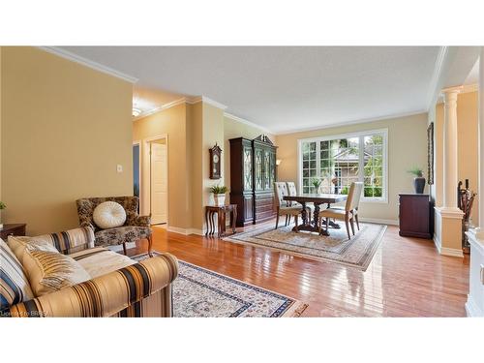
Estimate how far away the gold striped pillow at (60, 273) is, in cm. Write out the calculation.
Endpoints: (32, 289), (87, 271)
Real span ≈ 26.8 cm
Span in pixels = √((87 − 32)² + (289 − 271)²) = 58 px
Focal length ≈ 220 px
Depth = focal length × real span / span in pixels = 220 × 26.8 / 58 = 101.7 cm
